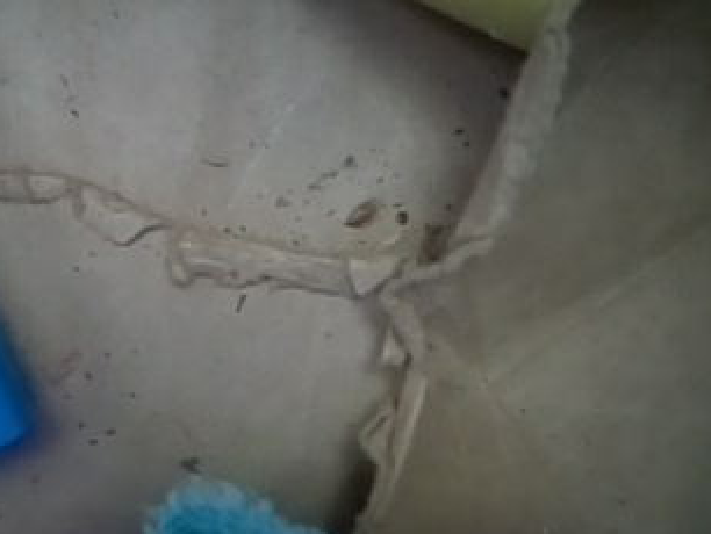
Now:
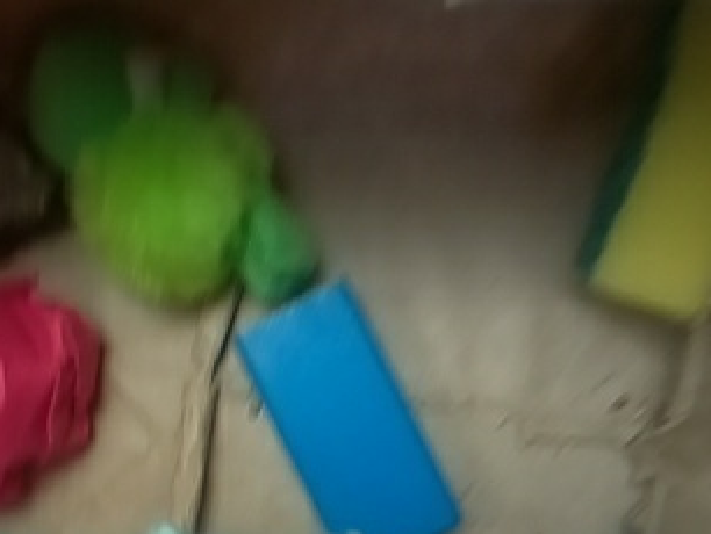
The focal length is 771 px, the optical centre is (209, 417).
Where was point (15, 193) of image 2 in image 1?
out of view
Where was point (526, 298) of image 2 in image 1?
out of view
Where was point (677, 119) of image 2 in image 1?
out of view
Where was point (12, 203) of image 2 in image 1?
out of view
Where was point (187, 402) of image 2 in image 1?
out of view
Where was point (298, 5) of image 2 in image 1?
out of view
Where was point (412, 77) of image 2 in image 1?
out of view
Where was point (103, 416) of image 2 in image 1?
out of view
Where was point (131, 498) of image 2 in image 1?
out of view
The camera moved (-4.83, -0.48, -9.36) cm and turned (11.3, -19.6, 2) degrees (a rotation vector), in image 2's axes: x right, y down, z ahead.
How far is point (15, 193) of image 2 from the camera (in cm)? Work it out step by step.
Match in image 1: out of view, so can't triangulate
Estimated depth ≈ 18.2 cm
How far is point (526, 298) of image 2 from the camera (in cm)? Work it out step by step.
Match in image 1: out of view, so can't triangulate
Estimated depth ≈ 18.5 cm
